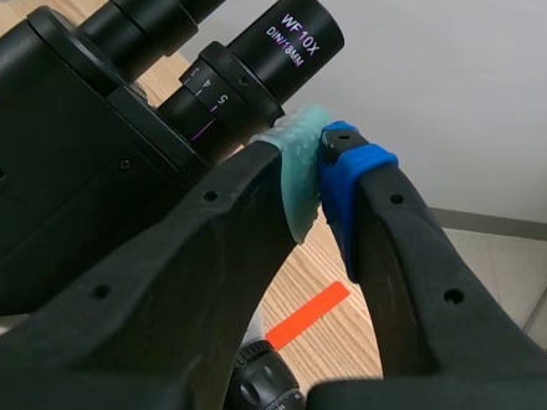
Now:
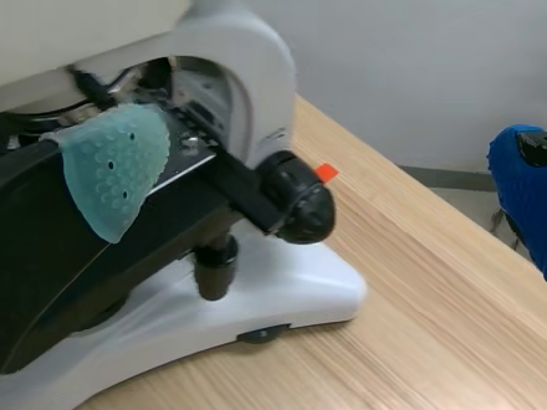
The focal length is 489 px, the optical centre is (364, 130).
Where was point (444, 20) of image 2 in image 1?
[501, 69]
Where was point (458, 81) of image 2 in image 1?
[516, 131]
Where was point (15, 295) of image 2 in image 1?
on the gripper
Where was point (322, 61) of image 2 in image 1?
[369, 108]
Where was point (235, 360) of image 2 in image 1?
out of view
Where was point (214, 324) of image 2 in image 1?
out of view
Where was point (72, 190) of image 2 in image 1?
on the gripper
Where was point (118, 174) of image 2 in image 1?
on the gripper
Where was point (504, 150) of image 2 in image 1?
on the gripper
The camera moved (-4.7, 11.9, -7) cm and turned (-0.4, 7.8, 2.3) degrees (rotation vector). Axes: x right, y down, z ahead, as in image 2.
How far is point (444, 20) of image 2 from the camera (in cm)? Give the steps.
In image 1: (501, 69)
Lens distortion: small
Corrected for the turn = (501, 69) rotated by (0.4, -7.8, -2.3) degrees = (429, 63)
Shift in y = 63 − 20 = 43 px
Pixels from centre = 63 − 130 = -67 px
Depth = (focal length × move down − pixels from centre × move ahead) ÷ shift = (489 × 11.9 − (-67) × (-7)) ÷ 43 = (5819.1 − 469) ÷ 43 = 5350.1 ÷ 43 = 124.4 cm
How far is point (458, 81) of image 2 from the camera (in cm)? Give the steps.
In image 1: (516, 131)
Lens distortion: small
Corrected for the turn = (516, 131) rotated by (0.4, -7.8, -2.3) degrees = (445, 123)
Shift in y = 123 − 81 = 42 px
Pixels from centre = 123 − 130 = -7 px
Depth = (focal length × move down − pixels from centre × move ahead) ÷ shift = (489 × 11.9 − (-7) × (-7)) ÷ 42 = (5819.1 − 49) ÷ 42 = 5770.1 ÷ 42 = 137.4 cm
